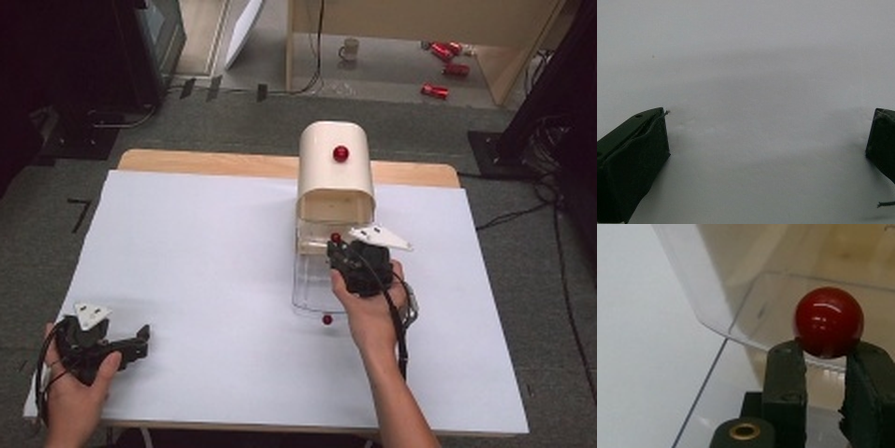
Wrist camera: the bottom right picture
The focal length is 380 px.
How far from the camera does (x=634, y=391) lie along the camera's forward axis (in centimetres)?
27.5

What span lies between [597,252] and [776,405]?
0.384m

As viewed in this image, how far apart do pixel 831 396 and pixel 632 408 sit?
135mm

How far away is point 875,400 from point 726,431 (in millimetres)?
31

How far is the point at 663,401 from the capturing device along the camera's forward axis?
0.262 metres

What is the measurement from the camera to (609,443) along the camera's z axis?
252mm

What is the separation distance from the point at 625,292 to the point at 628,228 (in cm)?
11.1

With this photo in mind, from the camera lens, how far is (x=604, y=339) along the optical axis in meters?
0.319

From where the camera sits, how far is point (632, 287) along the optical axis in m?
0.357

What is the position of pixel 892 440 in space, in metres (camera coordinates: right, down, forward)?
(0.030, 0.021, 0.072)

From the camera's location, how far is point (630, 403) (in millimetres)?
269

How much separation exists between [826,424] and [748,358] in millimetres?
76

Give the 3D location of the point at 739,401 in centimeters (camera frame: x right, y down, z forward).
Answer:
(-0.3, 4.3, 24.5)

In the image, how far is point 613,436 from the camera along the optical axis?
25.4cm

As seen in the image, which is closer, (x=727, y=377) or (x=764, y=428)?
(x=764, y=428)

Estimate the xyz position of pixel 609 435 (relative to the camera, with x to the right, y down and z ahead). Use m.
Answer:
(-0.088, 0.065, 0.256)

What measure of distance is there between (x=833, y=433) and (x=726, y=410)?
7.1 centimetres

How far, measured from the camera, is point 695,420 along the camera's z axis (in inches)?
9.67

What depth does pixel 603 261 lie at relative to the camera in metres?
0.399
